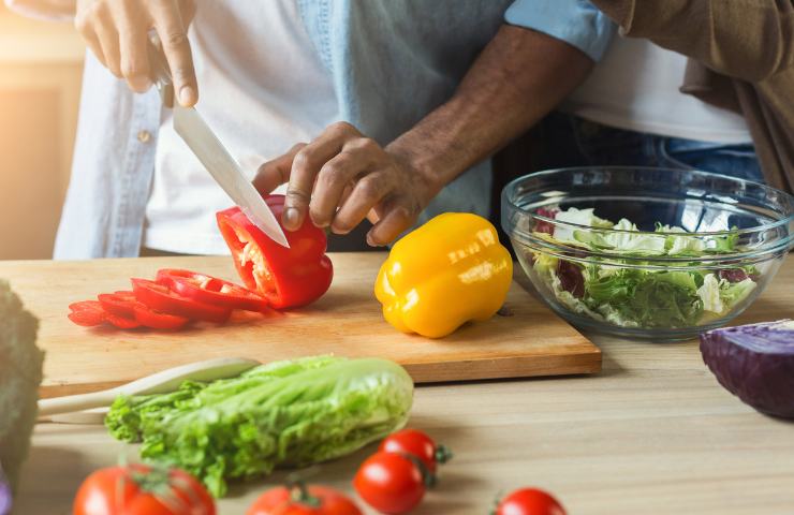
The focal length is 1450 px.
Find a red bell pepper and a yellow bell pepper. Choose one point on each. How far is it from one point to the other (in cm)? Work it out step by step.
Red bell pepper: at (278, 260), depth ≈ 108.9 cm
Yellow bell pepper: at (444, 276), depth ≈ 103.9 cm
Difference across the image ≈ 12.4 cm
Depth difference = 108.9 − 103.9 = 5.0 cm
Total distance = √(difference across the image² + depth difference²) = √(12.4² + 5.0²) = 13.4 cm
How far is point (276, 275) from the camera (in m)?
1.08
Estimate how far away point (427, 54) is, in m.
1.33
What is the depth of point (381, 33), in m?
1.28
